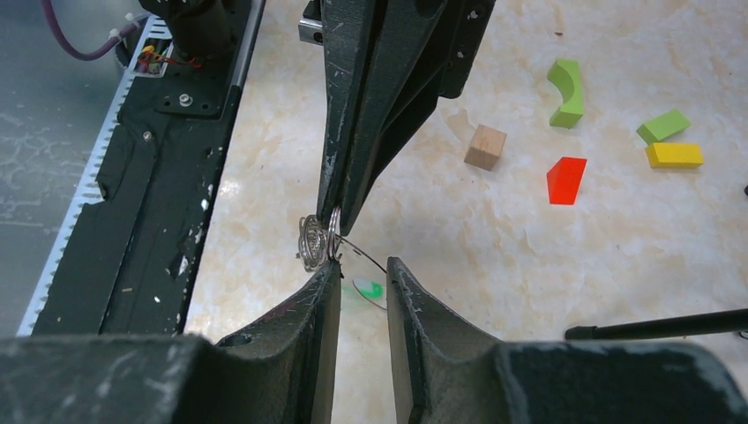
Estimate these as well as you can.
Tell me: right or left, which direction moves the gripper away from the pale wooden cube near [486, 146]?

Left.

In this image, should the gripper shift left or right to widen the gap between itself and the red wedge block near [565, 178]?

Left.

